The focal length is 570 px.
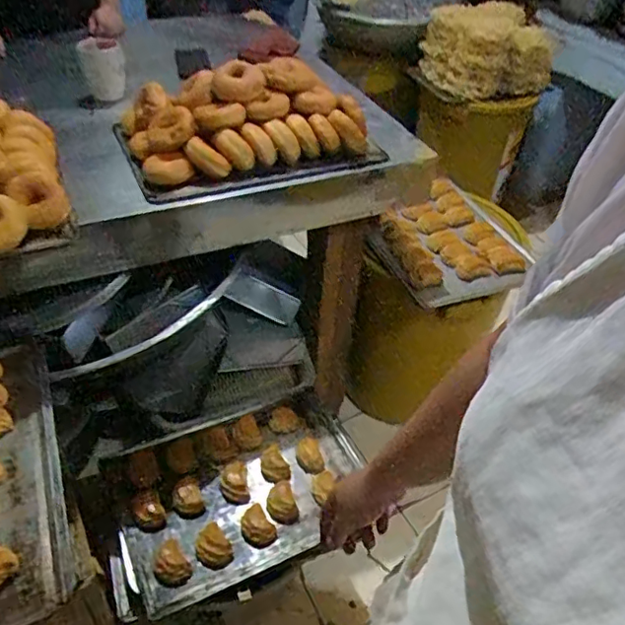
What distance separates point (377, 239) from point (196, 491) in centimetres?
65.1

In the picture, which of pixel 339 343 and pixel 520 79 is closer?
pixel 339 343

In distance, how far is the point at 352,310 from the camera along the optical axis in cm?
125.2

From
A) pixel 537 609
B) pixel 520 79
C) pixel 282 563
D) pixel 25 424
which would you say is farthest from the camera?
pixel 520 79

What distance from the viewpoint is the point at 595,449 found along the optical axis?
8.31 inches

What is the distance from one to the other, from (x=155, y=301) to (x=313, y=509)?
0.479 metres

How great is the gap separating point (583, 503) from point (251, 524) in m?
0.873

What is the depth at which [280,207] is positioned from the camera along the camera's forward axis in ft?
3.372

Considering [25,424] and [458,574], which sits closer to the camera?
[458,574]

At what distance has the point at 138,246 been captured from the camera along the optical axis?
926mm

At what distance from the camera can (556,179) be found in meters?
2.336

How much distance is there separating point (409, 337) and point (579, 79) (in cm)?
145.4

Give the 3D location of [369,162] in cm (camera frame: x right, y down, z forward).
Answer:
(10.6, -28.2, 106.9)

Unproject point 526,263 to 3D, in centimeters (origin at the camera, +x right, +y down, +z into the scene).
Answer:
(47.2, -10.7, 125.4)

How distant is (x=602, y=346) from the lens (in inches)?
8.66

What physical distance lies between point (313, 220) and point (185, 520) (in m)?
0.594

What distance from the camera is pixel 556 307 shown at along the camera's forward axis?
247mm

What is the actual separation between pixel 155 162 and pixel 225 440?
54.7 centimetres

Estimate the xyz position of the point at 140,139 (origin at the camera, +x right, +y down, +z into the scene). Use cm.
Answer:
(-30.2, -30.4, 100.0)

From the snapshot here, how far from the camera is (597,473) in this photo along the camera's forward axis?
0.678 ft

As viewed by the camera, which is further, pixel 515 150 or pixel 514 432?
pixel 515 150

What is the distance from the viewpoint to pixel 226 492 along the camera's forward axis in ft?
3.407

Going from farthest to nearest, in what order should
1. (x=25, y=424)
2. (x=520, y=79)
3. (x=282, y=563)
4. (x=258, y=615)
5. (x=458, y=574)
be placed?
(x=520, y=79) → (x=258, y=615) → (x=282, y=563) → (x=25, y=424) → (x=458, y=574)
